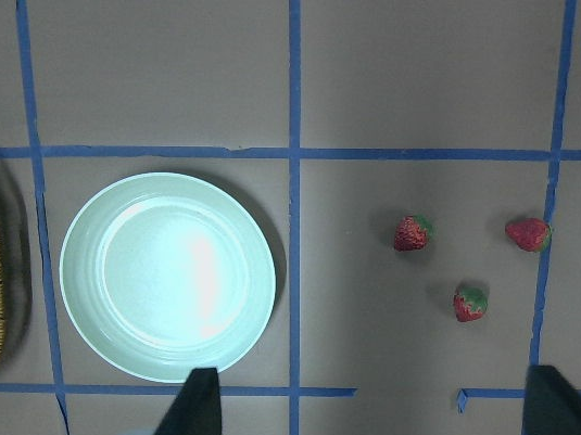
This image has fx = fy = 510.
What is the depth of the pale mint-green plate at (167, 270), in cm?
47.8
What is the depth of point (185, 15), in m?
0.441
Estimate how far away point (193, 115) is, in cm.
45.8
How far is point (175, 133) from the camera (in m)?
0.462
